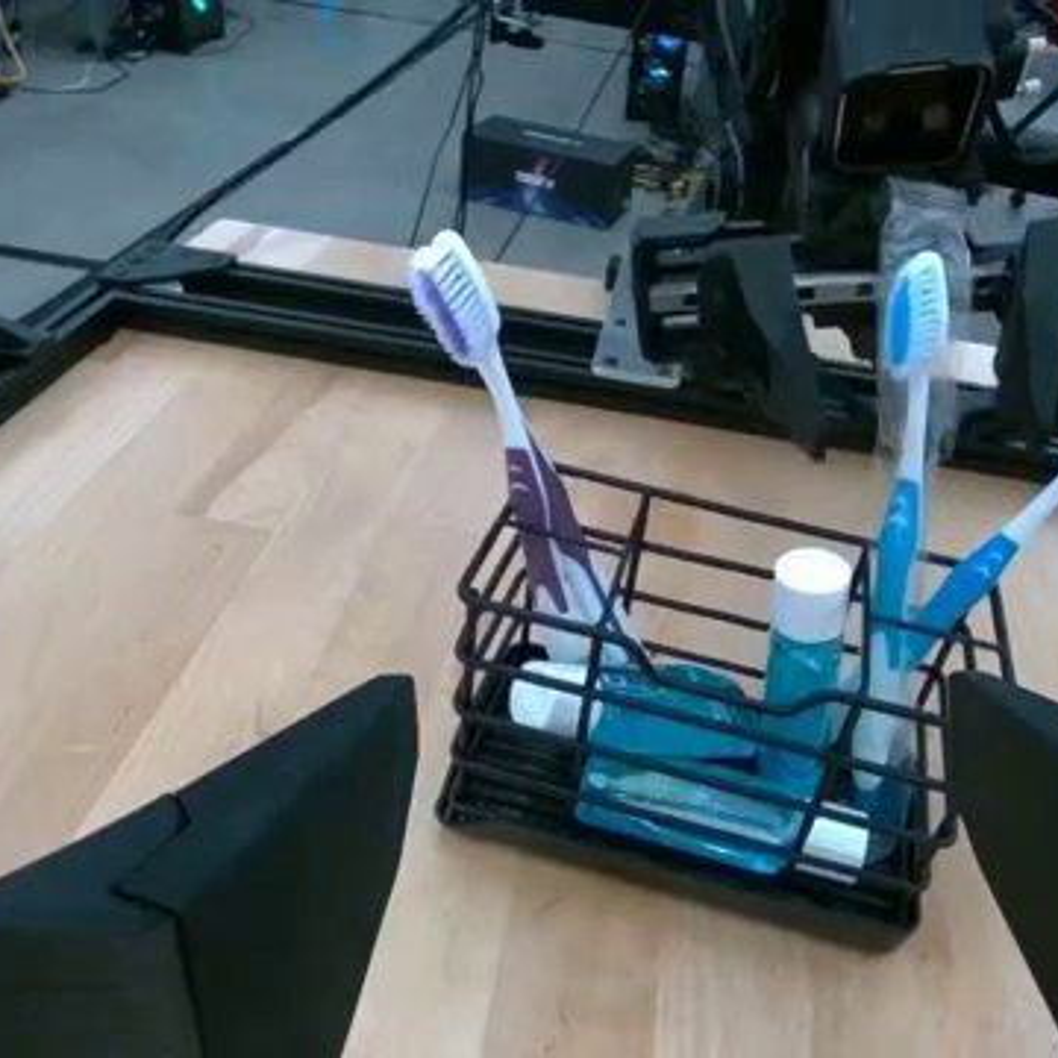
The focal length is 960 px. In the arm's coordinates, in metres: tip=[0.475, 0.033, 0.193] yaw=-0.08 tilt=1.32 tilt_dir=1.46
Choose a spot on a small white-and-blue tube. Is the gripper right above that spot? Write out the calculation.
Small white-and-blue tube: pixel (809, 612)
Spot straight below the gripper: below the image
Gap right in the image ≈ 0.066 m
Gap up in the image ≈ 0.142 m
Image right, in the arm's axes = (cos(yaw), sin(yaw)) = (cos(-0.08), sin(-0.08)) = (0.997, -0.080)
Image up, in the arm's axes = (-sin(yaw), cos(yaw)) = (0.080, 0.997)
Move = gap right × image right + gap up × image up = 0.066 × (0.997, -0.080) + 0.142 × (0.080, 0.997) = (0.077, 0.136) m
Target = tip + move = (0.475, 0.033) + (0.077, 0.136) = (0.552, 0.169) m
Distance to move = √(0.077² + 0.136²) = 0.156 m
Lined up (within 0.02 m)? 0.156 ≥ 0.02, so no
